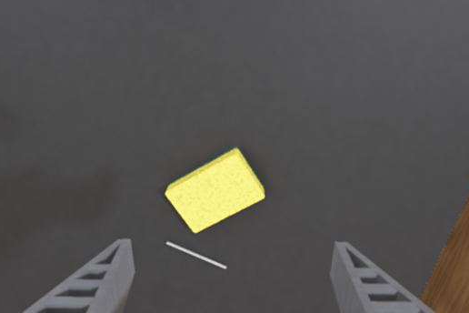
Must the end effector translate rightward to align with the driver bit? Reply YES or NO.
Answer:
NO.
How far must the jaws travel forward to reach the level of the sponge? Use a full sentence.
Answer:
Moving straight along its axis, the tool tip reaches the level of the sponge after 254 mm.
Which side of the fingers is the sponge on, and how far over? Use a full sentence.
Answer:
Taken left-right from the claw, the sponge is located 20 mm left.
Distance from the end of the fingers to the surface at x=201, y=153, please. Use a full sentence.
Answer:
The surface at x=201, y=153 is located 300 mm from the end effector's fingertips.
